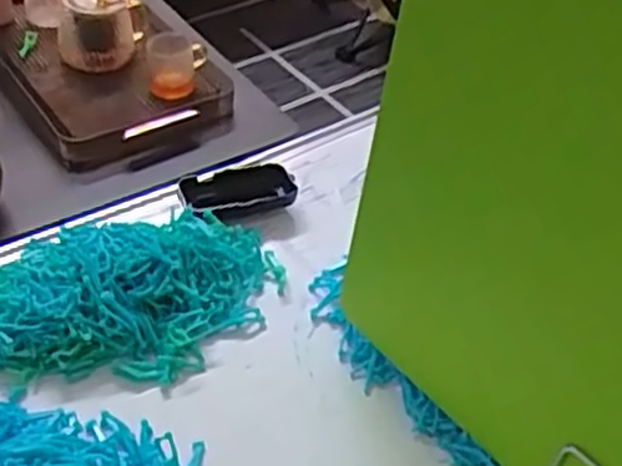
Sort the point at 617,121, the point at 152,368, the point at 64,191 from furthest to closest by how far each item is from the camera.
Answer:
the point at 64,191 → the point at 152,368 → the point at 617,121

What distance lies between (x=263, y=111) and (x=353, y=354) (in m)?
0.514

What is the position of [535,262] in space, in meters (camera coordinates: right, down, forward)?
(0.169, 0.024, 0.649)

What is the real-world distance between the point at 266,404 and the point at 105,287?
15.6 centimetres

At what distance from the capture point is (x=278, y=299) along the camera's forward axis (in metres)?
0.714

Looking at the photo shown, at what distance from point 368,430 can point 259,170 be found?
0.291m

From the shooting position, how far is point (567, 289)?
0.662 meters

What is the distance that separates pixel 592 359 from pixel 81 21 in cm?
76.0

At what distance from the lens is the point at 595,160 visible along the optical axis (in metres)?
0.594

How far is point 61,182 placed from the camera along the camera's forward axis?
102.2 centimetres

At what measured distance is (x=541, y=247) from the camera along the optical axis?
63.9cm

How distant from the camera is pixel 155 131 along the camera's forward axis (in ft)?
3.352

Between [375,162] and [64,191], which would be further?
[64,191]

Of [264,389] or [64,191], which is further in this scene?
[64,191]

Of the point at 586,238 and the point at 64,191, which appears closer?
the point at 586,238

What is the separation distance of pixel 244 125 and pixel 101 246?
18.49 inches

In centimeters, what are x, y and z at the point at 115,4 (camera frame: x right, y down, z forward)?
(-25.6, -29.5, 109.2)

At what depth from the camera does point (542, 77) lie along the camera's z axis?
1.826ft

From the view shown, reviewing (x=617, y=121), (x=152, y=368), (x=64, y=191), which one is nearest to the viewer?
(x=617, y=121)

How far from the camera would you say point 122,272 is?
25.68 inches

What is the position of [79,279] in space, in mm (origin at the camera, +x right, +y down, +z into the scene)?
(-182, 37, 642)

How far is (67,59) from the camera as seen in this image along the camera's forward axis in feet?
3.643

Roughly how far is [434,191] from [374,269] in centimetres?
8.2
